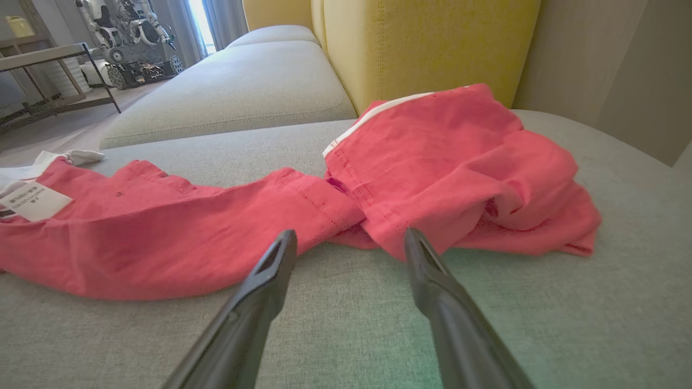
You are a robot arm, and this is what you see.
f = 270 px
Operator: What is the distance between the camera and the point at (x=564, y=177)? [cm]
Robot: 15.7
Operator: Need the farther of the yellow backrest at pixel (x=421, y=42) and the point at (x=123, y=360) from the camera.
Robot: yellow backrest at pixel (x=421, y=42)
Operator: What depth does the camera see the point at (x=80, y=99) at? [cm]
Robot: 241.2
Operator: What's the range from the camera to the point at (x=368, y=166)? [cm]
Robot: 19.6
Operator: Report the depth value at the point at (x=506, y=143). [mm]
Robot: 207
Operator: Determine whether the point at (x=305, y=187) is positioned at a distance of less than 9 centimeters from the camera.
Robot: No.
